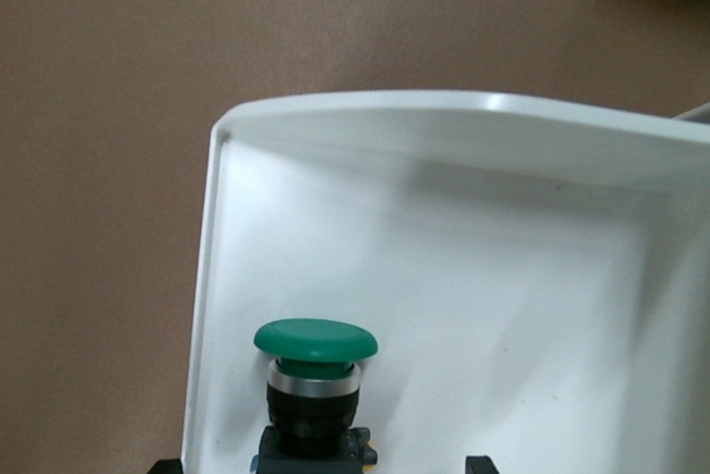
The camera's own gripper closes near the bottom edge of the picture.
Along the hand's own axes, what displacement gets it to the green-capped button? Round it.
0.00 m left / 0.04 m up / 0.01 m back.

